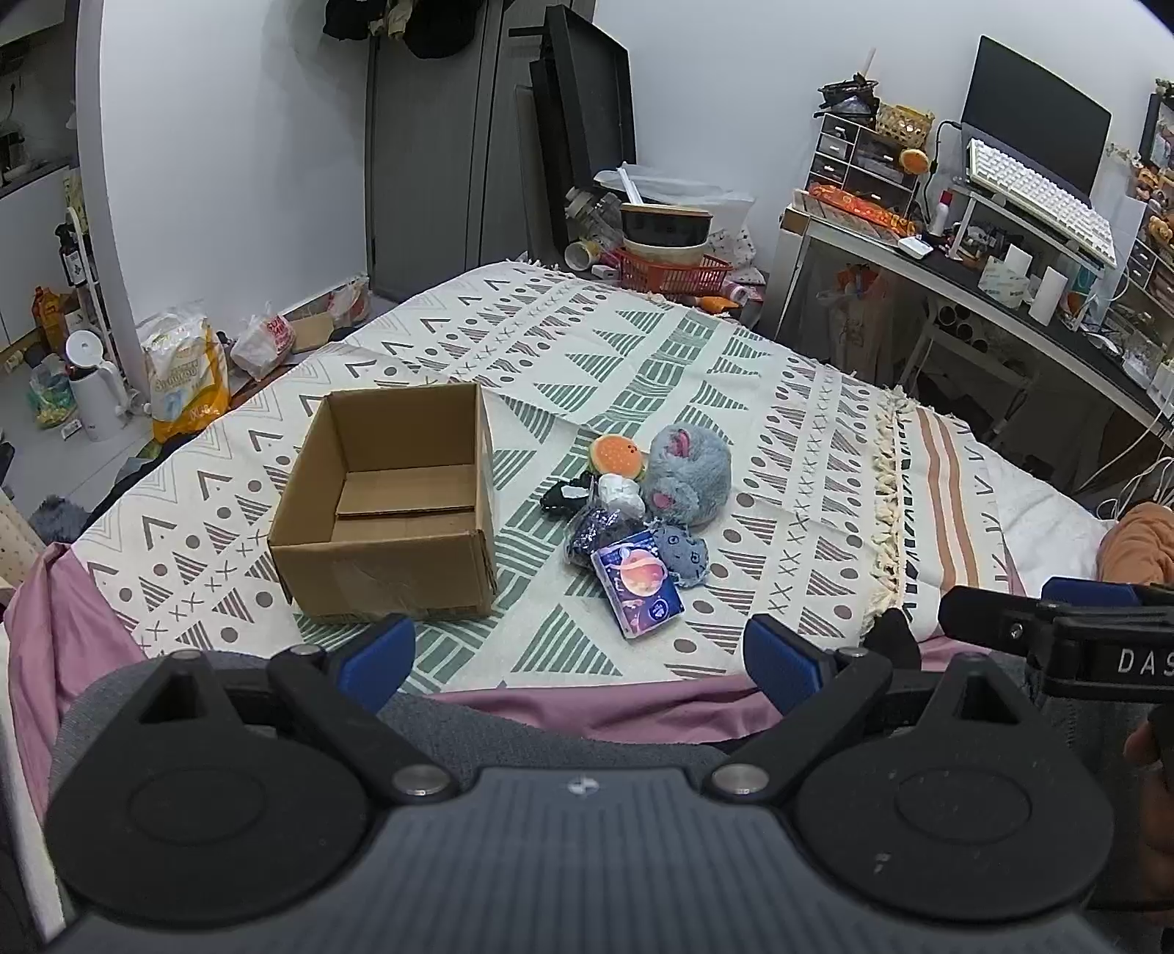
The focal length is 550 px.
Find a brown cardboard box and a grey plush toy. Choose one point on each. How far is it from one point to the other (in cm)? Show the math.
Brown cardboard box: pixel (385, 521), depth ≈ 48.1 cm
Grey plush toy: pixel (687, 475), depth ≈ 47.0 cm
Difference in the image plane ≈ 27.5 cm
Depth difference = 48.1 - 47.0 = 1.1 cm
Total distance = √(difference in the image plane² + depth difference²) = √(27.5² + 1.1²) = 27.5 cm
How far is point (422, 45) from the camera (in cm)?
108.4
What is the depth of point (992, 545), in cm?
50.9
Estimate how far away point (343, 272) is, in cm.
166.7
